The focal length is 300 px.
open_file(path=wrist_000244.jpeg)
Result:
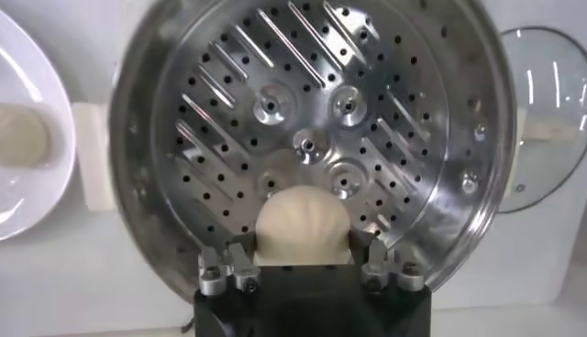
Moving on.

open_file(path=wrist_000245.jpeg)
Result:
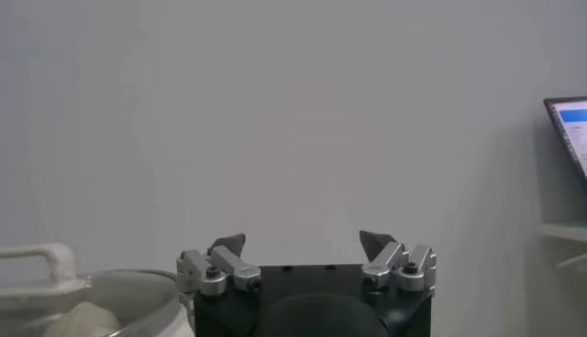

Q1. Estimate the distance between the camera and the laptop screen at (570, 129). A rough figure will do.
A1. About 58 cm.

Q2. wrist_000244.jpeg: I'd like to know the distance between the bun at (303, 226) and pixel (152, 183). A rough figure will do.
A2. About 13 cm.

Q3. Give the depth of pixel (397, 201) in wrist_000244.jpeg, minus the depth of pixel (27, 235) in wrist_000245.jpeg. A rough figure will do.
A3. -32 cm.

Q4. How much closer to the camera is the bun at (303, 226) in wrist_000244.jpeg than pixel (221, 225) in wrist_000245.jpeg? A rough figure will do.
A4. 39 cm.

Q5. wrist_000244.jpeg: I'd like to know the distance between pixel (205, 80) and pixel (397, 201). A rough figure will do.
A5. About 22 cm.

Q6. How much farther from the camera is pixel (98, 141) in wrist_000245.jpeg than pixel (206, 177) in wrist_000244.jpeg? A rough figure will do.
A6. 35 cm.

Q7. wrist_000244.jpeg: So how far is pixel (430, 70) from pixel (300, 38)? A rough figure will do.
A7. About 12 cm.

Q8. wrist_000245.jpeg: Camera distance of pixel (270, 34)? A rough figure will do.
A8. About 64 cm.

